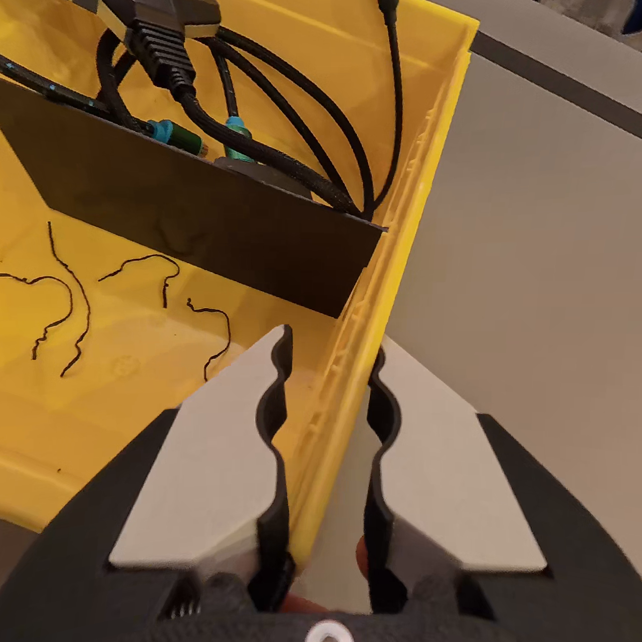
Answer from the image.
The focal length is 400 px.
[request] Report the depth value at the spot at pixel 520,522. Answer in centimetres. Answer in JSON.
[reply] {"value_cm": 6.5}
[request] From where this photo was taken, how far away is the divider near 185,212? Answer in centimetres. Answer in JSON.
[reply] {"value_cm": 20.2}
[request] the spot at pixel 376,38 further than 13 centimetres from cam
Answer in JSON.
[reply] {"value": true}
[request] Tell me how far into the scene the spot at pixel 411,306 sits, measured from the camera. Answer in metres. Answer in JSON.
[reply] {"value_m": 0.258}
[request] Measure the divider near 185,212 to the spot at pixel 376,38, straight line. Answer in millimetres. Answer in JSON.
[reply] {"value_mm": 144}
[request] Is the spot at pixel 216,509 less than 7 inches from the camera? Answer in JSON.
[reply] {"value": true}
